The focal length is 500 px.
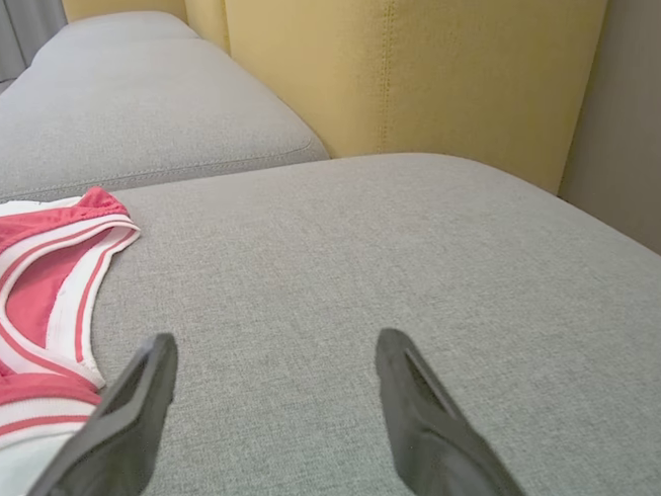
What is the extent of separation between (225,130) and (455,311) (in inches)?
19.67

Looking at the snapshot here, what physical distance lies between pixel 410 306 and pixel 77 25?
2415 mm

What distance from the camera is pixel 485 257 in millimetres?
329

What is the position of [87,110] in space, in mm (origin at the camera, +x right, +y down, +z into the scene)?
(-373, -212, 754)

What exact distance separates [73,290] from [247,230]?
0.411ft

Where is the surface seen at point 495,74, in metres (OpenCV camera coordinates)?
(0.195, -0.205, 0.650)

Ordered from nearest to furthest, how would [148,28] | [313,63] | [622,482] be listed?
[622,482] < [313,63] < [148,28]

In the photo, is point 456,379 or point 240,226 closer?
point 456,379

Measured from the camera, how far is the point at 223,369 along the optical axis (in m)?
0.231

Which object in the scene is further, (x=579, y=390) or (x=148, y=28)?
(x=148, y=28)

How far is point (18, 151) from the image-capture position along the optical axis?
0.633 m

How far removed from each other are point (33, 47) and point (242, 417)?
375.4cm

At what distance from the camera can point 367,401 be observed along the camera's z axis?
22.0 cm

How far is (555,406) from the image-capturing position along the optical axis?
221 millimetres

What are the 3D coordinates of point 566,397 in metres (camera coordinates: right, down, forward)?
(0.104, 0.066, 0.227)

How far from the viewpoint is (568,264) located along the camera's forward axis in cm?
32.7

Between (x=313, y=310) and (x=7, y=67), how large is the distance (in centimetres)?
374.5

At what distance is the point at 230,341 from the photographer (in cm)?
24.8

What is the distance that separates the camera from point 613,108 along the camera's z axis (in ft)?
2.255

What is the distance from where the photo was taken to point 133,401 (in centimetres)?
8.5

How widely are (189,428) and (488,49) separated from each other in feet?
1.902

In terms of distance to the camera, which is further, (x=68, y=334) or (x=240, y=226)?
(x=240, y=226)

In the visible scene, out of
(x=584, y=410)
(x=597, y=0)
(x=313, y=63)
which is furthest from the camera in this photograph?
(x=313, y=63)
